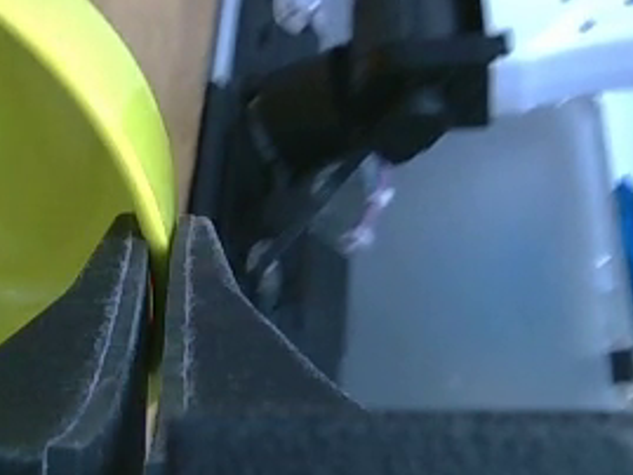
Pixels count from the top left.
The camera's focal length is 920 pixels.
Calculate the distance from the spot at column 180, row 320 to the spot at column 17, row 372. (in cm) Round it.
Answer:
2
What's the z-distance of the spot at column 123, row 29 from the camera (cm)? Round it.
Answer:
46
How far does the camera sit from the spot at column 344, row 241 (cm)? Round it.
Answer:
57
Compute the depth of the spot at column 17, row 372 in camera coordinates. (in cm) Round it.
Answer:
8
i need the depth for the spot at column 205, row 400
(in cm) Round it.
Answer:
8
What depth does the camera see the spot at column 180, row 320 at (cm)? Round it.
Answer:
10
